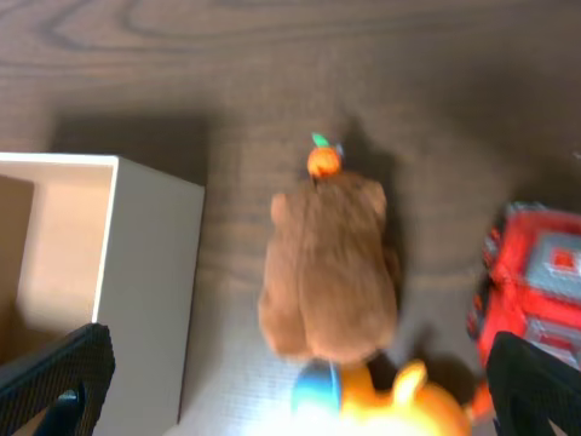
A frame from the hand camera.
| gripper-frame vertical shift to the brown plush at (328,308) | Down 58 millimetres. |
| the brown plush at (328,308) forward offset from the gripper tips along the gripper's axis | 96 millimetres. |
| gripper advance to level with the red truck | 82 millimetres. |
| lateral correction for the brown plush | Right. |
